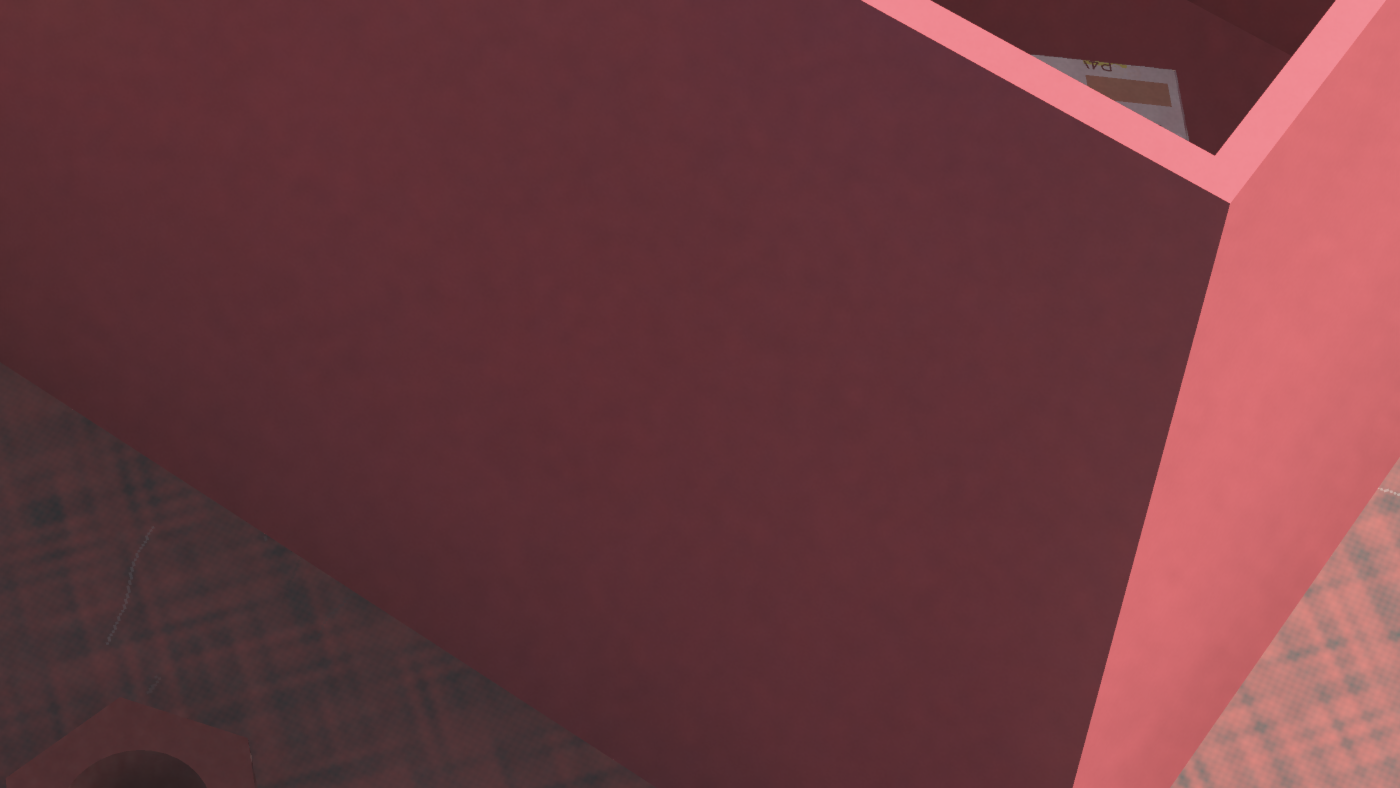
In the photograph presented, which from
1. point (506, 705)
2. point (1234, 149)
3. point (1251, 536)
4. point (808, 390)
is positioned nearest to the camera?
point (1234, 149)

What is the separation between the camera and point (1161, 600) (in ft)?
1.45

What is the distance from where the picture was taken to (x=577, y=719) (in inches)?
21.68

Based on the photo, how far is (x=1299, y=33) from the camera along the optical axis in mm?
629

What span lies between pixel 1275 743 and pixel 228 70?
0.708 ft

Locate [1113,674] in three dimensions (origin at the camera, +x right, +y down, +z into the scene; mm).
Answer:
(55, 37, 441)

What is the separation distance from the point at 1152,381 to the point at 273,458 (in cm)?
21.1

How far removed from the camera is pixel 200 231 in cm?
50.3

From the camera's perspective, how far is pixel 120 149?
0.50 metres

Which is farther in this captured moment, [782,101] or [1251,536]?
[1251,536]

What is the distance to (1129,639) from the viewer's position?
1.433ft

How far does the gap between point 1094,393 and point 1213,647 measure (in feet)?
0.44

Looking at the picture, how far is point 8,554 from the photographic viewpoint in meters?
0.57

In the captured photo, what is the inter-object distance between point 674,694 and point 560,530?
36 millimetres

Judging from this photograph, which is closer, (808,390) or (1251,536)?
(808,390)

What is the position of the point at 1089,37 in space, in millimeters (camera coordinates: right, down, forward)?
(75, -68, 636)

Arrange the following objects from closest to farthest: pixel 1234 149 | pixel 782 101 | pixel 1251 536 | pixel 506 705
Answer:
1. pixel 1234 149
2. pixel 782 101
3. pixel 1251 536
4. pixel 506 705

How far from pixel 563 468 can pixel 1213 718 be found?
0.13m

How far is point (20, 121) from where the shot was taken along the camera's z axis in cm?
51.4

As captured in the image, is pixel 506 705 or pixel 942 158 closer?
pixel 942 158

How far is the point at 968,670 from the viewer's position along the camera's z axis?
45.5cm

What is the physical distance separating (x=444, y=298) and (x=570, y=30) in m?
0.08

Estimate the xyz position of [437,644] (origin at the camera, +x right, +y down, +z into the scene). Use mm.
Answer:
(-45, 43, 564)
